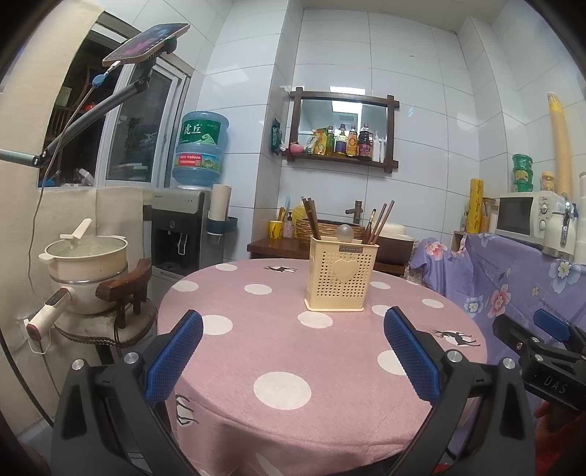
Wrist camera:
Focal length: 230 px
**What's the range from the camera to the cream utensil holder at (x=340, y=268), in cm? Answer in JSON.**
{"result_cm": 45.9}

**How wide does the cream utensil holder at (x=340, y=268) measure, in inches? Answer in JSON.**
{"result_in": 5.4}

